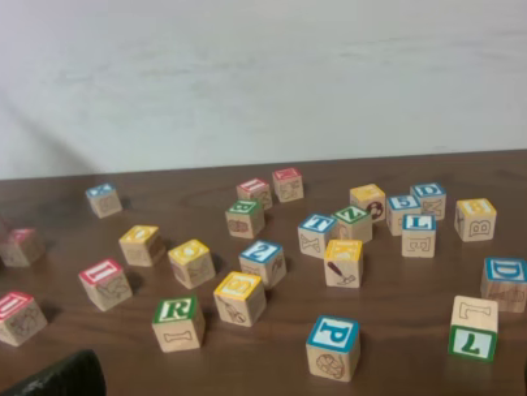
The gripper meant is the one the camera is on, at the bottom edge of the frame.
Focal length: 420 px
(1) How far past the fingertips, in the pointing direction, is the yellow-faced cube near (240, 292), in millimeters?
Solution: Still 211mm.
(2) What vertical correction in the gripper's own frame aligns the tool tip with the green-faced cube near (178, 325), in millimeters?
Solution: Move 122mm down.
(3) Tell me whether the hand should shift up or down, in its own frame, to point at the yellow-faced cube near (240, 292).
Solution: Shift down.
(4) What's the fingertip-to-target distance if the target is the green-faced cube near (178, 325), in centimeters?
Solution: Around 24.4cm to the green-faced cube near (178, 325).
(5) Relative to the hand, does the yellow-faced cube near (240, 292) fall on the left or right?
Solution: Left, I think.
